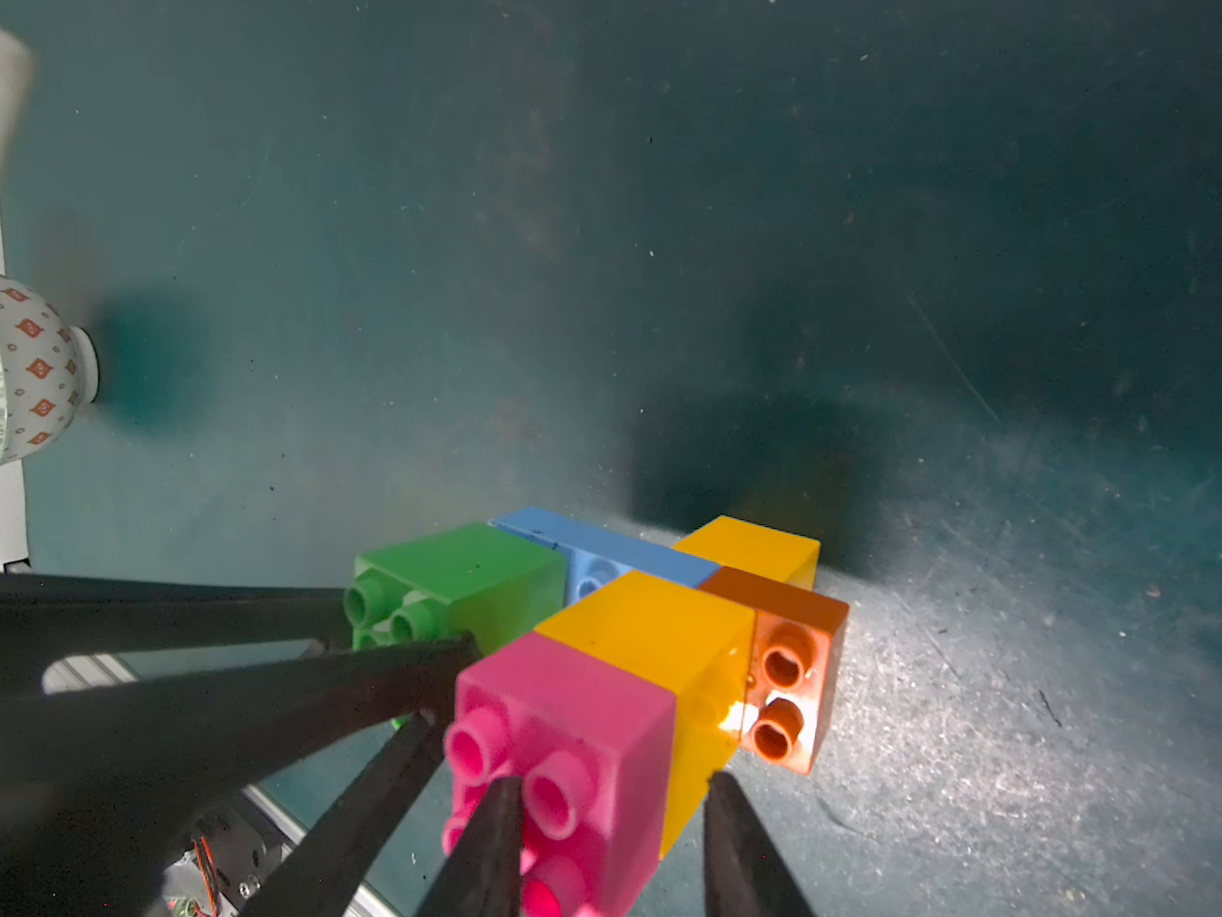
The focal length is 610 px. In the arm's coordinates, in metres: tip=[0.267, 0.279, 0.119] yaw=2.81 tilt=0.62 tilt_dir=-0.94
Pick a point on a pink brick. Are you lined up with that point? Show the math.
Pink brick: pixel (562, 695)
Spot straight below the gripper: (600, 815)
Error right in the image: about -0.007 m
Error up in the image: about 0.017 m
Image right, in the arm's axes = (cos(yaw), sin(yaw)) = (cos(2.81), sin(2.81)) = (-0.946, 0.326)
Image up, in the arm's axes = (-sin(yaw), cos(yaw)) = (-0.326, -0.946)
Move = error right * image right + error up * image up = -0.007 * (-0.946, 0.326) + 0.017 * (-0.326, -0.946) = (0.001, -0.018) m
Goal = tip + move = (0.267, 0.279) + (0.001, -0.018) = (0.268, 0.261) m
Length of the move = sqrt(0.001^2 + (-0.018)^2) = 0.018 m
Lined up (within 0.02 m)? 0.018 < 0.02, so yes
